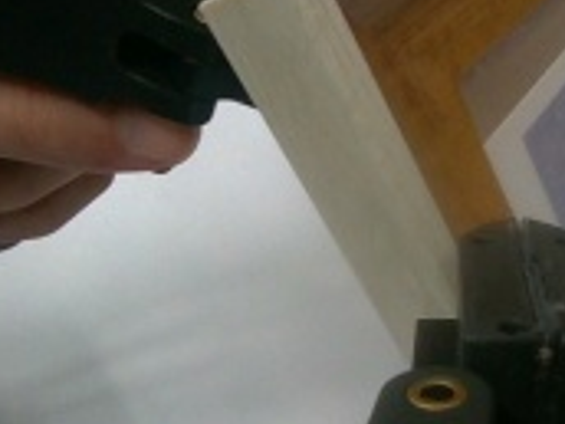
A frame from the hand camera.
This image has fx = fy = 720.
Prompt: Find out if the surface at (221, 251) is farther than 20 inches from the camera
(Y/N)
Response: N

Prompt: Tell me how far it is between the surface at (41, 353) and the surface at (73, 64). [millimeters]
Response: 229 millimeters

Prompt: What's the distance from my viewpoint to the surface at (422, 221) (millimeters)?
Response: 95 millimeters

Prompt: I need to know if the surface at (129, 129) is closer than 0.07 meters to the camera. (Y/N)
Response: N

